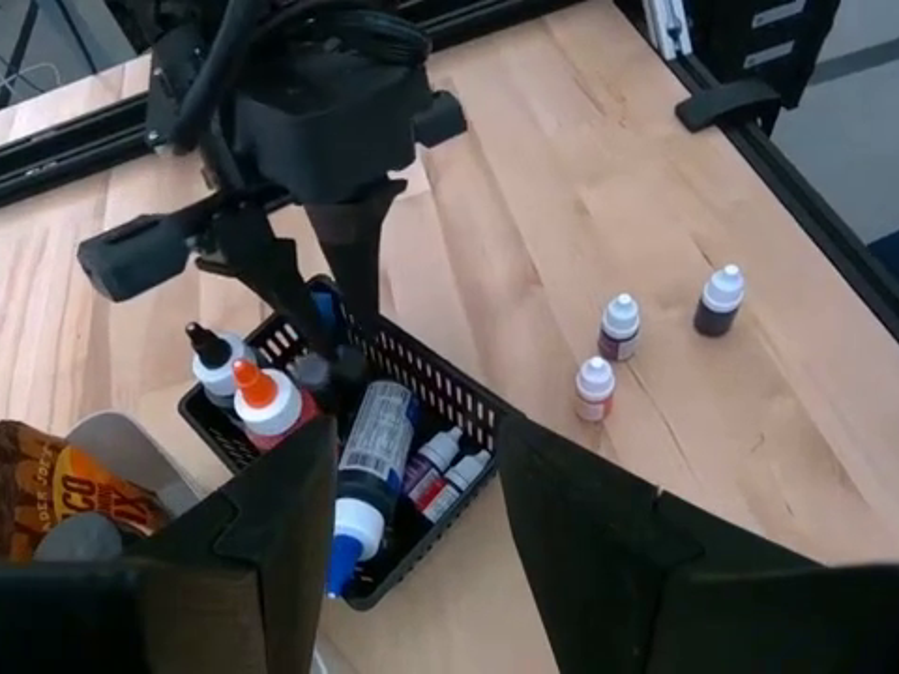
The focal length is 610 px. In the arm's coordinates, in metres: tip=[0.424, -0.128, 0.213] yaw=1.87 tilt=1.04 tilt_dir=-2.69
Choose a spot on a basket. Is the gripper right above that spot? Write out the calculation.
Basket: pixel (383, 440)
Going straight down, the gripper lands at: (511, 668)
Gap right in the picture ≈ -0.043 m
Gap up in the picture ≈ 0.090 m
Picture right, in the arm's axes = (cos(yaw), sin(yaw)) = (cos(1.87), sin(1.87)) = (-0.295, 0.956)
Picture up, in the arm's axes = (-sin(yaw), cos(yaw)) = (-0.956, -0.295)
Move = gap right × picture right + gap up × picture up = -0.043 × (-0.295, 0.956) + 0.090 × (-0.956, -0.295) = (-0.073, -0.068) m
Goal = tip + move = (0.424, -0.128) + (-0.073, -0.068) = (0.351, -0.196) m
Distance to move = √((-0.073)² + (-0.068)²) = 0.100 m
Lined up (within 0.02 m)? 0.100 ≥ 0.02, so no
